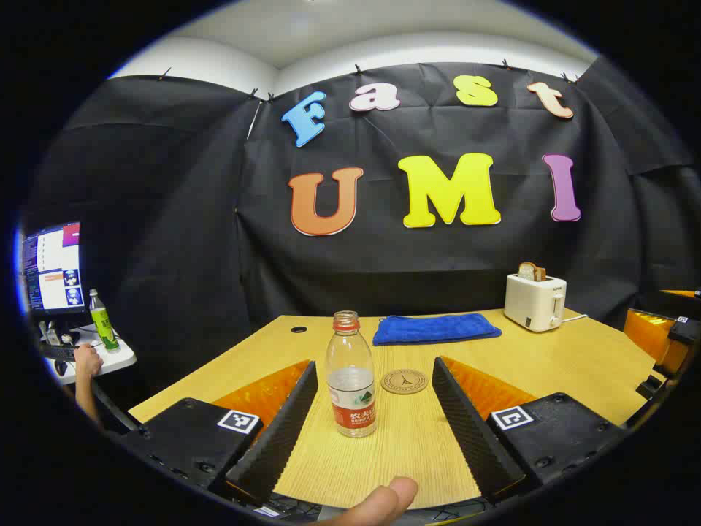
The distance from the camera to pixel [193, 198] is 72.4cm.
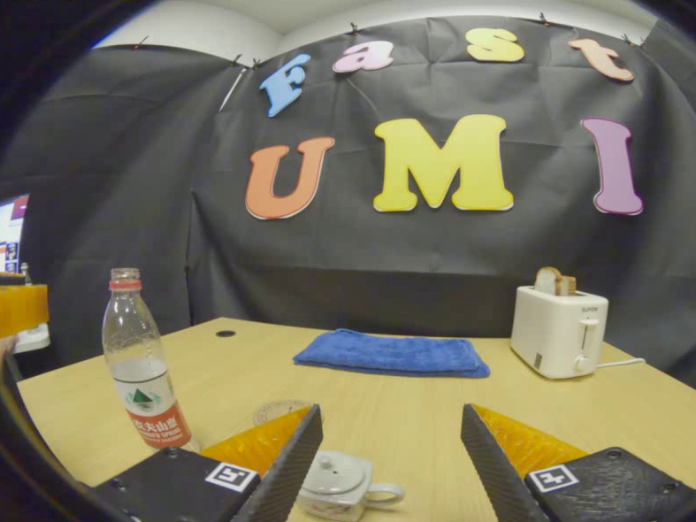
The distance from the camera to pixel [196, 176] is 105.8cm.
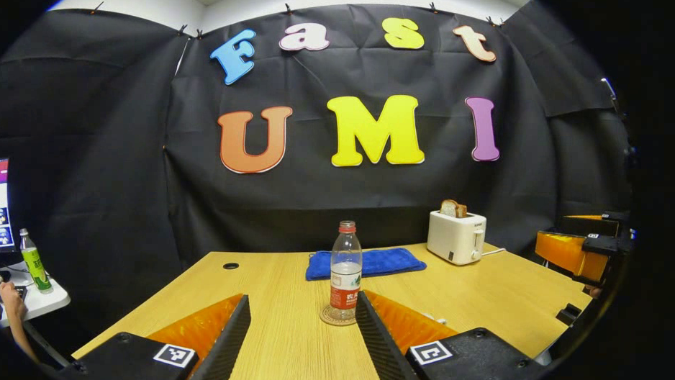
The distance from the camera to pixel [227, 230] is 79.0cm.
